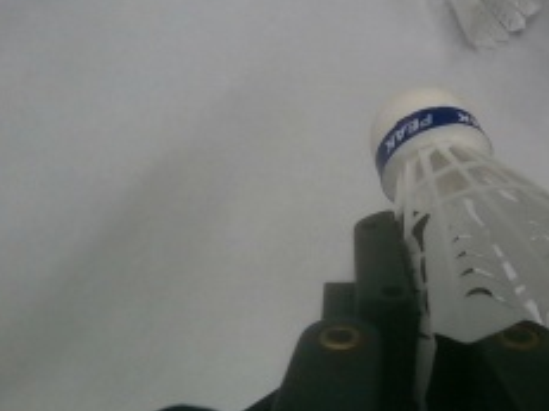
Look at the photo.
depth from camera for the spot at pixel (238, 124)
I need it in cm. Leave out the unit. 21.2
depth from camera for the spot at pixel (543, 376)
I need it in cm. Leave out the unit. 6.0
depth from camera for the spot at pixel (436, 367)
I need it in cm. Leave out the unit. 7.4
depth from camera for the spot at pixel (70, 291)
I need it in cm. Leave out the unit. 17.5
